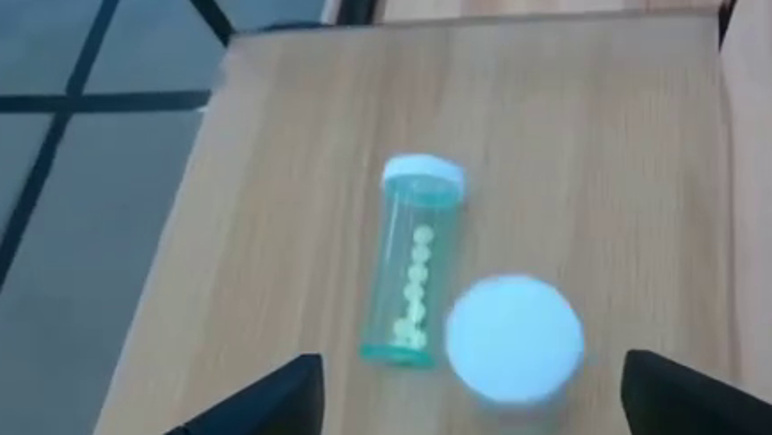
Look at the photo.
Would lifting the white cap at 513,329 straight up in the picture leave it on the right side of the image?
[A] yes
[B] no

A

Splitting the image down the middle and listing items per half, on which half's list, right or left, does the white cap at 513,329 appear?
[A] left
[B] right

B

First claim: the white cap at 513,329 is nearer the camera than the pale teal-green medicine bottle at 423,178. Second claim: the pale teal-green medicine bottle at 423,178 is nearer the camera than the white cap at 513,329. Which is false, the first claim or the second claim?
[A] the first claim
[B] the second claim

B

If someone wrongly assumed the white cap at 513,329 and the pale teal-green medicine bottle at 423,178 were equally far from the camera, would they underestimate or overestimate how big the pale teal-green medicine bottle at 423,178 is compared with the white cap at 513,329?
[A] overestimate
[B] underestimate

B

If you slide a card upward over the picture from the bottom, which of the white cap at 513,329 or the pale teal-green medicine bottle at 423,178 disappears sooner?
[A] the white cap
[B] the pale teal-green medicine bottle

A

